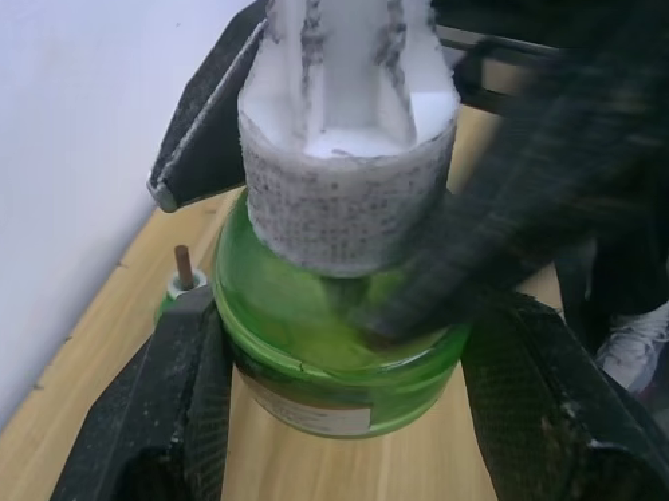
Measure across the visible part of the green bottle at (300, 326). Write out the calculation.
True size ≈ 3.8 cm
Endpoints: (213, 280), (437, 398)
Apparent size = √((437 − 213)² + (398 − 280)²) = 253 px
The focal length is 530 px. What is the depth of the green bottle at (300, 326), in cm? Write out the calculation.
Depth = focal length × true size / apparent size = 530 × 3.8 / 253 = 8.0 cm
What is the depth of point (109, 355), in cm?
30.4
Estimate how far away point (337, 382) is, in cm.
7.6
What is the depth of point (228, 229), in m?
0.082
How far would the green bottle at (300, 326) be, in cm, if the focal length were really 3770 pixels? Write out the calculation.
Depth = focal length × true size / apparent size = 3770 × 3.8 / 253 = 56.6 cm
